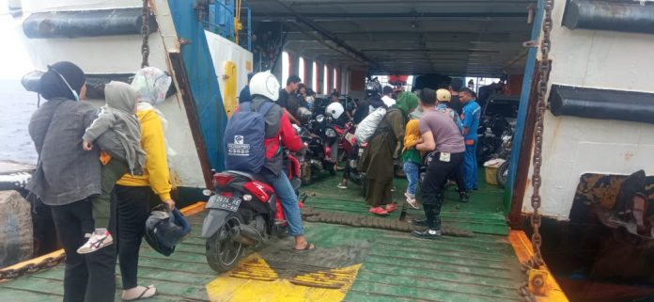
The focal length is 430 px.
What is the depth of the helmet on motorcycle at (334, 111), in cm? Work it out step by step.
Edges: (328, 104), (341, 115)
True size ~ 28.9 cm
Size in pixels = sqrt((341 - 328)**2 + (115 - 104)**2) = 17 px
Distance = focal length * true size / size in pixels = 430 * 28.9 / 17 = 731.0 cm
